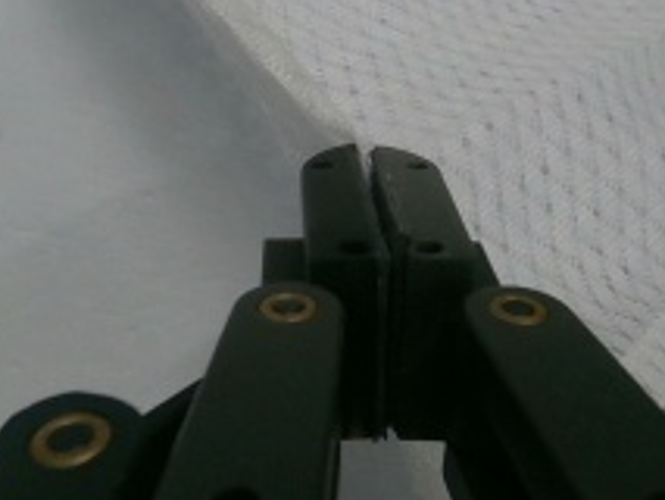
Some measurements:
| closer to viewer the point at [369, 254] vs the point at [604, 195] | the point at [369, 254] |
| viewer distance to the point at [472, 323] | 76 millimetres |
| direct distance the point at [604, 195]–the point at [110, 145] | 109 millimetres |
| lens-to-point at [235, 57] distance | 135 millimetres |
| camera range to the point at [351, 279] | 84 millimetres |
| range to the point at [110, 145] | 129 millimetres |
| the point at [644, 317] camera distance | 141 millimetres |
